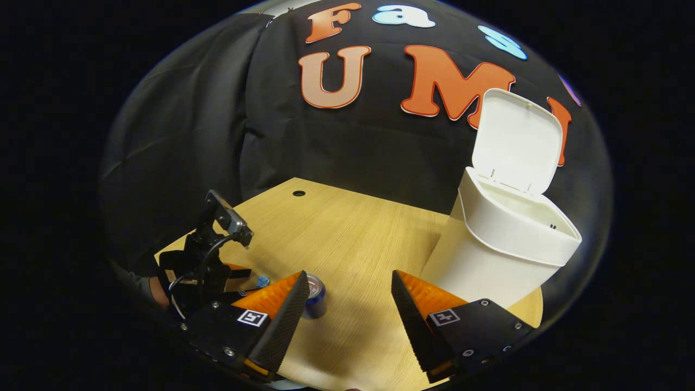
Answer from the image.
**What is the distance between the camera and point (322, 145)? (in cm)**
about 68 centimeters

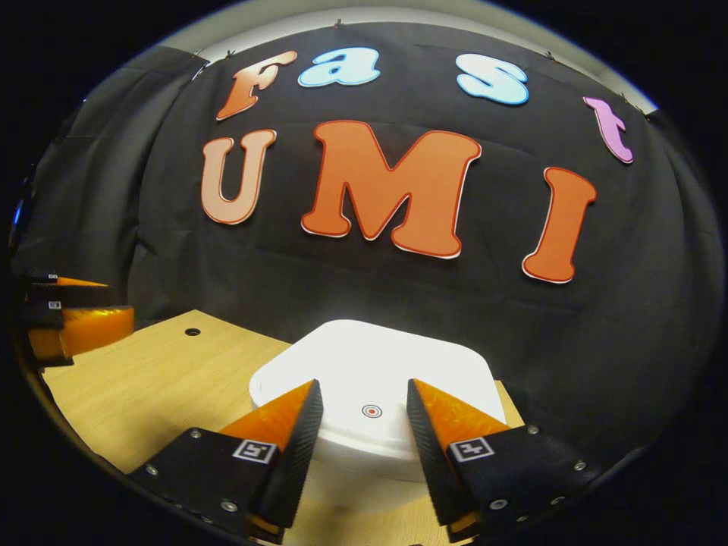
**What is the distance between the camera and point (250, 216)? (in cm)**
about 57 centimeters

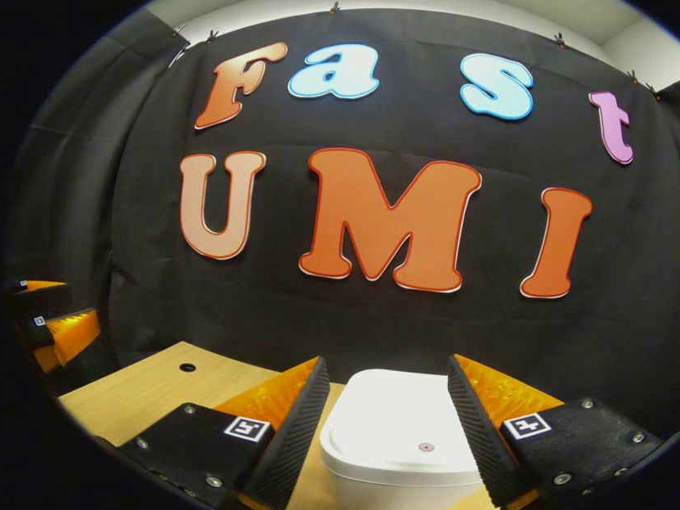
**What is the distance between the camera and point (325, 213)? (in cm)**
about 52 centimeters

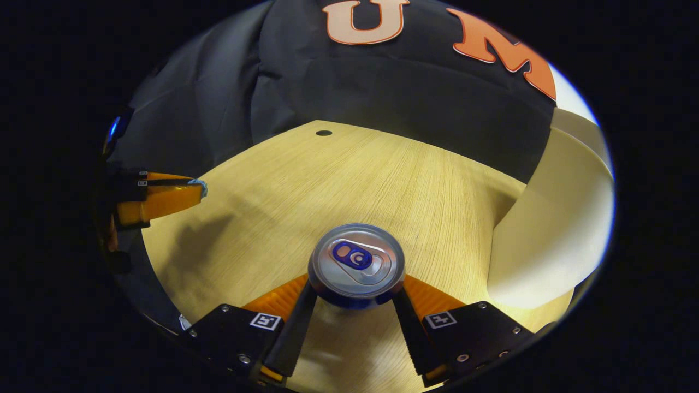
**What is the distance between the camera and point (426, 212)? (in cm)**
about 28 centimeters

